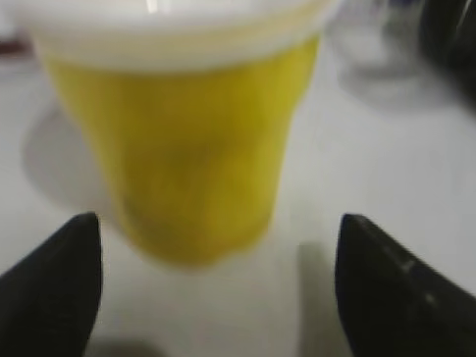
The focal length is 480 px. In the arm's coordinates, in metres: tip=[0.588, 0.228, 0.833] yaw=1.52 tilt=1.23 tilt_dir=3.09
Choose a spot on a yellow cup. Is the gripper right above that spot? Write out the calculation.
Yellow cup: pixel (185, 145)
Where the gripper would land: (216, 261)
Gap right in the image ≈ -0.006 m
Gap up in the image ≈ 0.002 m
Image right, in the arm's axes = (cos(yaw), sin(yaw)) = (cos(1.52), sin(1.52)) = (0.051, 0.999)
Image up, in the arm's axes = (-sin(yaw), cos(yaw)) = (-0.999, 0.051)
Move = gap right × image right + gap up × image up = -0.006 × (0.051, 0.999) + 0.002 × (-0.999, 0.051) = (-0.002, -0.006) m
Goal = tip + move = (0.588, 0.228) + (-0.002, -0.006) = (0.586, 0.222) m
Length of the move = √((-0.002)² + (-0.006)²) = 0.006 m
Lined up (within 0.02 m)? 0.006 < 0.02, so yes
